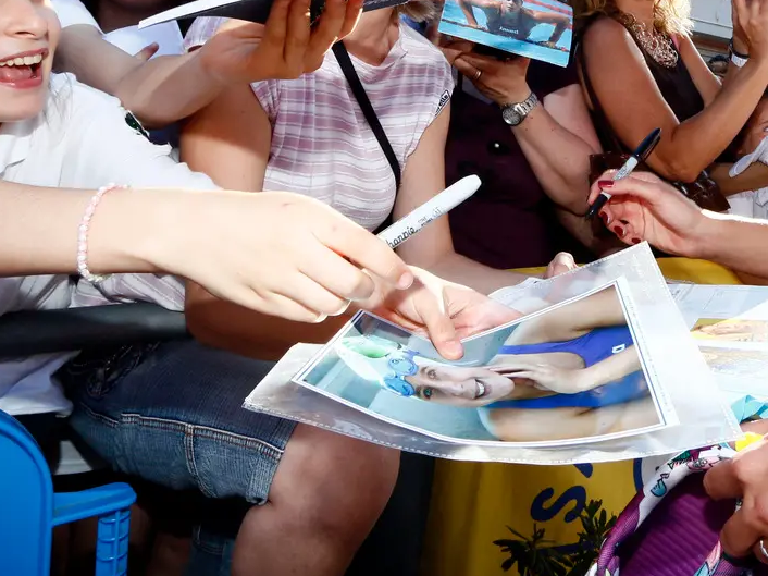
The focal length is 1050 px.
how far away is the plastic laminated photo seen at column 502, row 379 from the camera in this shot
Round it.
Somewhere near 58 cm.
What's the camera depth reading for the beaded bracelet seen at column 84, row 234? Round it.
Roughly 53 cm.
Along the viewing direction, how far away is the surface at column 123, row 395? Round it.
The surface at column 123, row 395 sits about 75 cm away.
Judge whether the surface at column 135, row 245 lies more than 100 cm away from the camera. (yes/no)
No
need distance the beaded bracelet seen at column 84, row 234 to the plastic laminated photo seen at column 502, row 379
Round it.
My estimate is 23 cm.
